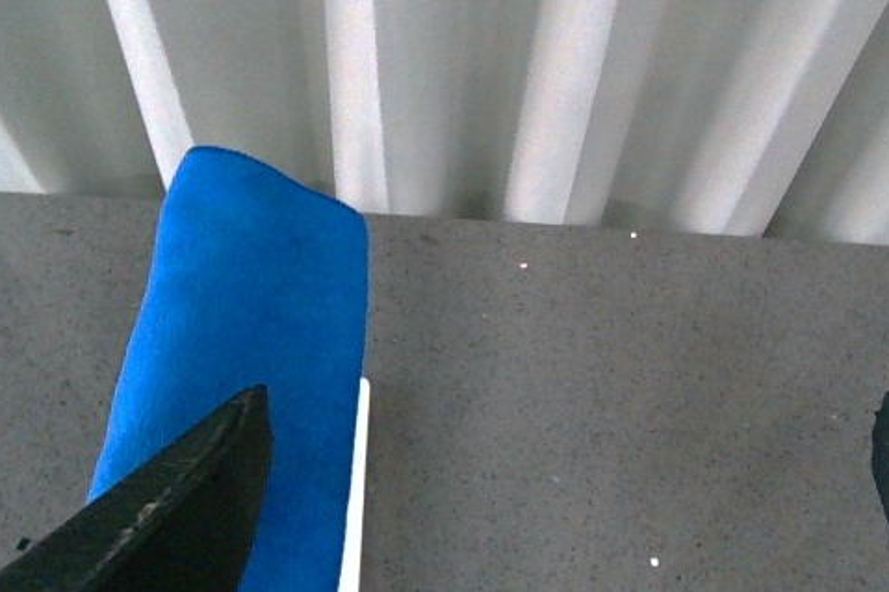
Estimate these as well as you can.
Measure how far the towel located at (247, 366) is from the gripper's fingertips. [millimeters]
approx. 257 mm
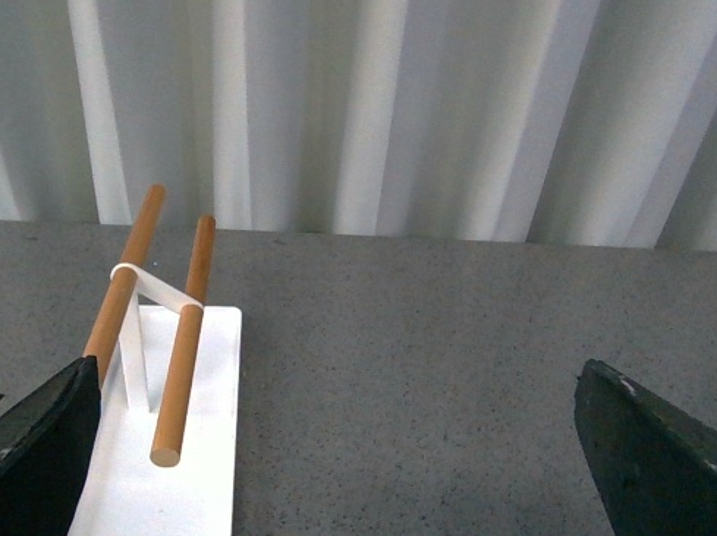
Measure how far the white stand located at (169, 500) is from the gripper's fingertips. [millimeters]
approx. 325 mm
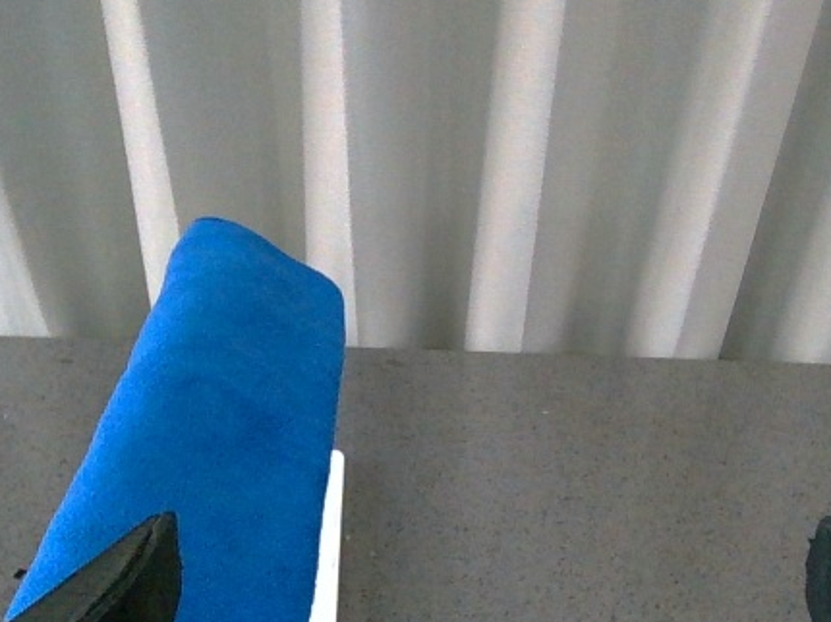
Measure how far the towel located at (215, 487) is from the gripper's fingertips. [millimeters]
approx. 201 mm
